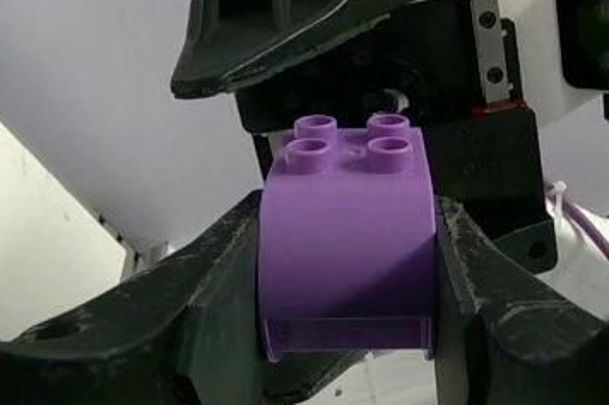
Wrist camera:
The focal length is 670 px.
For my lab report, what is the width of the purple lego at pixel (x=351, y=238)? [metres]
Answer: Approx. 0.032 metres.
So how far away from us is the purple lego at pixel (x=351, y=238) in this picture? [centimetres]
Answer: Approx. 12.0 centimetres.
